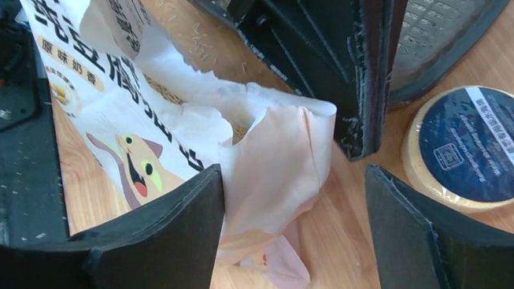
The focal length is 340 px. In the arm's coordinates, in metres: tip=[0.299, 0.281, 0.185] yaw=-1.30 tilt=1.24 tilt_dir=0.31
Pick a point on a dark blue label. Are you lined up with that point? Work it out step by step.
Dark blue label: pixel (483, 143)
Where the gripper would land if lowered straight down: (282, 174)
Gap right in the picture ≈ 0.138 m
Gap up in the picture ≈ 0.049 m
Picture right, in the arm's axes = (cos(yaw), sin(yaw)) = (cos(-1.30), sin(-1.30)) = (0.267, -0.964)
Picture up, in the arm's axes = (-sin(yaw), cos(yaw)) = (0.964, 0.267)
Move = gap right × picture right + gap up × picture up = 0.138 × (0.267, -0.964) + 0.049 × (0.964, 0.267) = (0.084, -0.120) m
Goal = tip + move = (0.299, 0.281) + (0.084, -0.120) = (0.383, 0.161) m
Distance to move = √(0.084² + (-0.120)²) = 0.146 m
Lined up (within 0.02 m)? 0.146 ≥ 0.02, so no
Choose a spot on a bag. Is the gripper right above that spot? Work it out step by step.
Bag: pixel (288, 121)
Where the gripper would land if lowered straight down: (282, 174)
Gap right in the picture ≈ 0.006 m
Gap up in the picture ≈ 0.016 m
Picture right, in the arm's axes = (cos(yaw), sin(yaw)) = (cos(-1.30), sin(-1.30)) = (0.267, -0.964)
Picture up, in the arm's axes = (-sin(yaw), cos(yaw)) = (0.964, 0.267)
Move = gap right × picture right + gap up × picture up = 0.006 × (0.267, -0.964) + 0.016 × (0.964, 0.267) = (0.017, -0.002) m
Goal = tip + move = (0.299, 0.281) + (0.017, -0.002) = (0.316, 0.279) m
Distance to move = √(0.017² + (-0.002)²) = 0.017 m
Lined up (within 0.02 m)? 0.017 < 0.02, so yes
